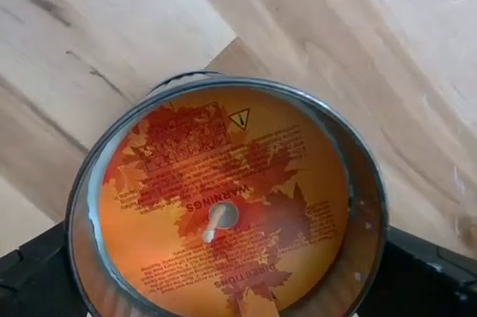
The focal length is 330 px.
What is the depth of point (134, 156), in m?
0.08
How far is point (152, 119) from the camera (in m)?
0.08
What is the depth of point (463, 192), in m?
0.16
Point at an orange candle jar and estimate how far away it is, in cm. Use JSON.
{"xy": [225, 208], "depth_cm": 8.9}
